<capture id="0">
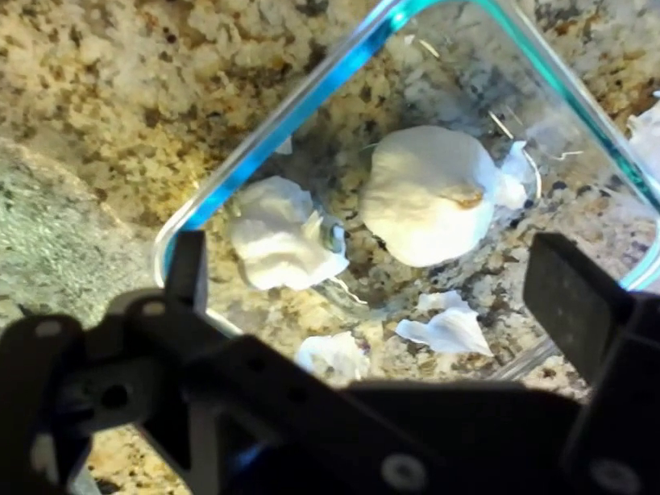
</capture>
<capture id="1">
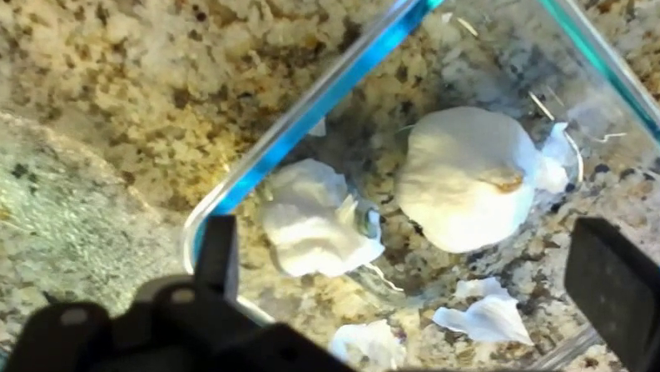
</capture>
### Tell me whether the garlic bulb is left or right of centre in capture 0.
Right.

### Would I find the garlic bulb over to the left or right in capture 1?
Right.

